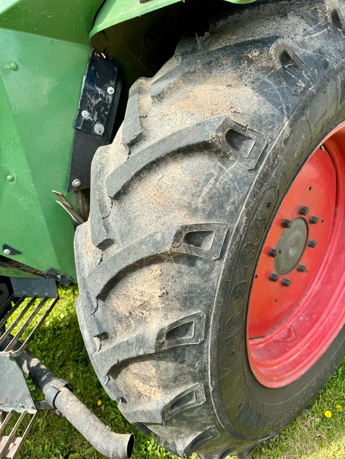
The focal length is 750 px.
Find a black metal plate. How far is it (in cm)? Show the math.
Pixel: (95, 117)
Edge pixels: (77, 189), (107, 59)
Span in pixels = sqrt((107 - 77)^2 + (189 - 59)^2) = 133 px
Actual span ≈ 43.1 cm
Distance = focal length * actual span / span in pixels = 750 * 43.1 / 133 = 243.0 cm
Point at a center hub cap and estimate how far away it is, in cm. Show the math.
Pixel: (291, 246)
Edge pixels: (280, 273), (302, 218)
Span in pixels = sqrt((302 - 280)^2 + (273 - 218)^2) = 59 px
Actual span ≈ 21.5 cm
Distance = focal length * actual span / span in pixels = 750 * 21.5 / 59 = 273.3 cm
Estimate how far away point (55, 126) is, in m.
2.37
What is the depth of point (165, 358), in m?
2.16
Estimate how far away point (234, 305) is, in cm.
218.1
